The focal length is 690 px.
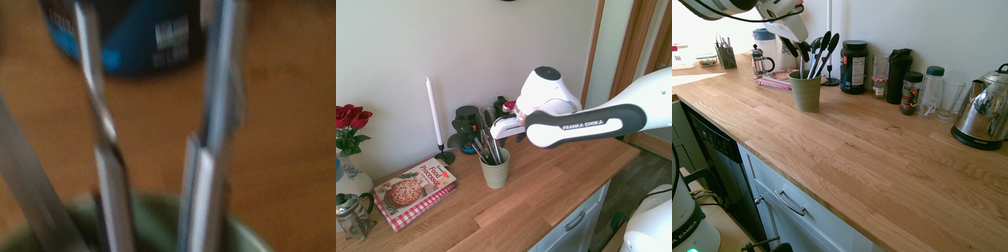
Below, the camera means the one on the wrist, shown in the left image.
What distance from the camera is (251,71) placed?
0.472 metres

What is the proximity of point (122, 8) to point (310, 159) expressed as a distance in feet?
0.491

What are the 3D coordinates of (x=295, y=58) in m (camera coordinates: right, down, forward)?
(0.086, -0.046, 0.477)

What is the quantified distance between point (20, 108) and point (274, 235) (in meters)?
0.186

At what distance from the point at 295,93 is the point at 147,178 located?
115 mm

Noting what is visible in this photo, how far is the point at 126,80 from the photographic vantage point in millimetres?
467

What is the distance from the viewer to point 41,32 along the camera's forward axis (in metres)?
0.493

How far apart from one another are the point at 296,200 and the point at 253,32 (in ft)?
0.442

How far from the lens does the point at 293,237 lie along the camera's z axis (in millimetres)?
399

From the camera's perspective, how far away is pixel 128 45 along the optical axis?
41.8 cm

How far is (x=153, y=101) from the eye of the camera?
458 millimetres

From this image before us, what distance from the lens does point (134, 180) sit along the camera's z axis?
16.80 inches

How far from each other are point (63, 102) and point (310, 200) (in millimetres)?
172

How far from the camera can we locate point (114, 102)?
1.502 ft

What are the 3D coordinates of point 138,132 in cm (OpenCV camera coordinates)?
(-1.9, 0.4, 44.5)

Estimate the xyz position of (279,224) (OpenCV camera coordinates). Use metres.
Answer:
(0.065, 0.057, 0.405)

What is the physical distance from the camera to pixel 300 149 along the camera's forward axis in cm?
43.6
